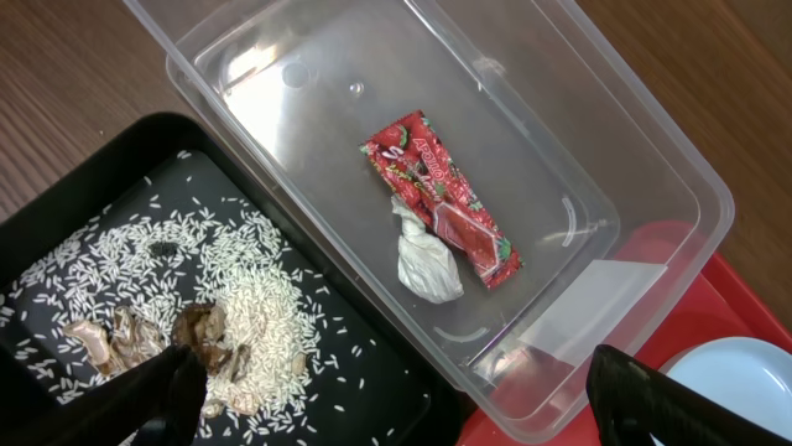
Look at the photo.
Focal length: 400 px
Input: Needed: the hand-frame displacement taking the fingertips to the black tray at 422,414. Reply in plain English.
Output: The fingertips need to go 0.7 inches to the right, 6.6 inches down and 4.7 inches forward.
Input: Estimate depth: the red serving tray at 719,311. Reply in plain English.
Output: Close to 13.0 inches.
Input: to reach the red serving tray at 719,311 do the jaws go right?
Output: yes
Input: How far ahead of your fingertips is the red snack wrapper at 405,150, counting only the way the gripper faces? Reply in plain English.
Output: 8.0 inches ahead.
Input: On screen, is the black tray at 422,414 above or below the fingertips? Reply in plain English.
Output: In the picture, the black tray at 422,414 is below the fingertips.
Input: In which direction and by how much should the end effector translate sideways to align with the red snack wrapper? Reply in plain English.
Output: Approximately 0.2 inches to the right.
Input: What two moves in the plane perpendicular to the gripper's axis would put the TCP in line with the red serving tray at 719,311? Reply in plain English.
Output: To line the gripper up with the red serving tray at 719,311 in its own frame, it should move 10.5 inches to the right and 5.4 inches down.
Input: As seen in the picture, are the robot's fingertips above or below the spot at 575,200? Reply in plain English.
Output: In the picture, the robot's fingertips are below the spot at 575,200.
